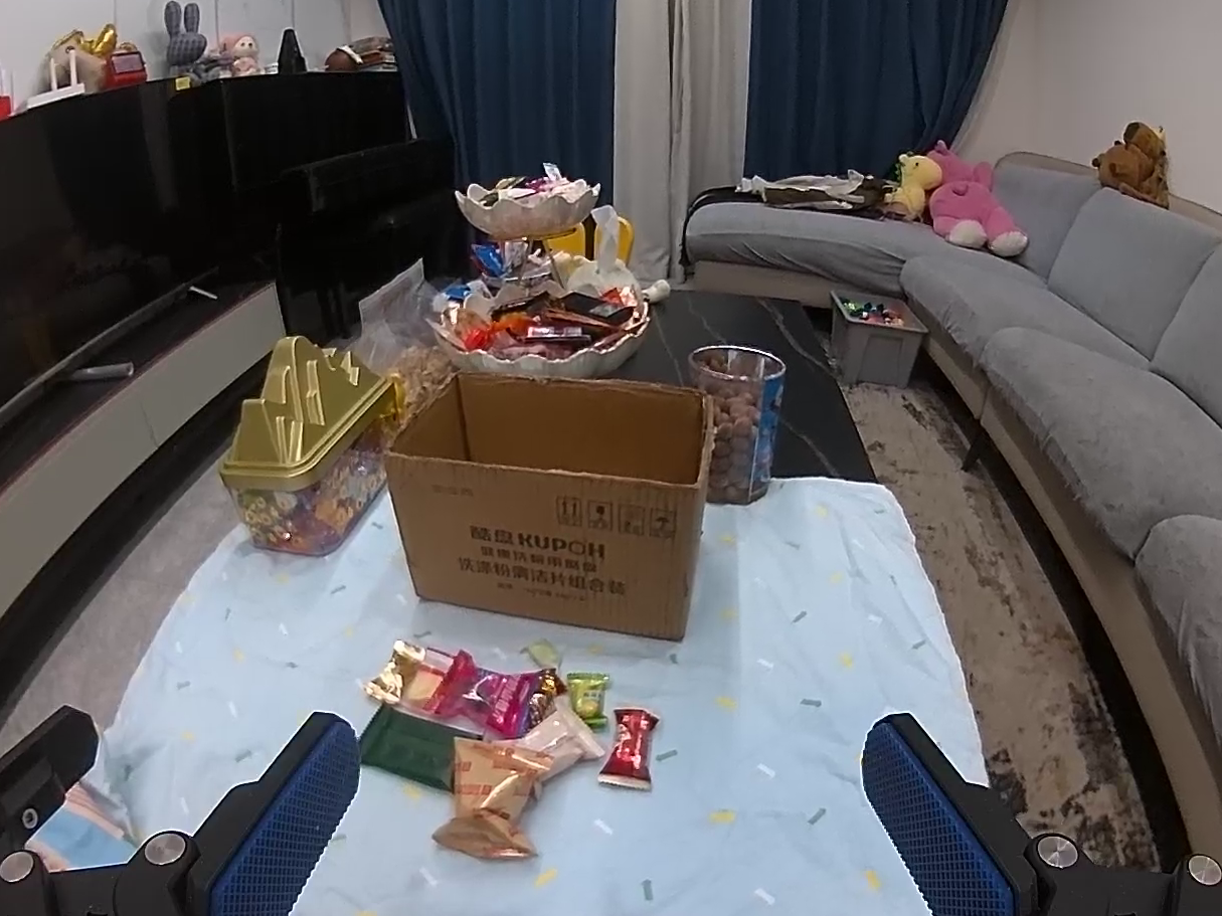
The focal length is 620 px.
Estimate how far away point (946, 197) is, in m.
1.95
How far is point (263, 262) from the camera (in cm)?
163.7
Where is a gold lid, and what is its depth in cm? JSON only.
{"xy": [320, 401], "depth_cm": 55.3}
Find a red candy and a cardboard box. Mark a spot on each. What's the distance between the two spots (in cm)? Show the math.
Red candy: pixel (628, 769), depth ≈ 38.7 cm
Cardboard box: pixel (554, 501), depth ≈ 42.0 cm
Offset in the image plane ≈ 18.4 cm
Depth offset = 42.0 − 38.7 = 3.3 cm
Straight-line distance = √(offset in the image plane² + depth offset²) = √(18.4² + 3.3²) = 18.7 cm
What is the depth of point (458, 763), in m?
0.36
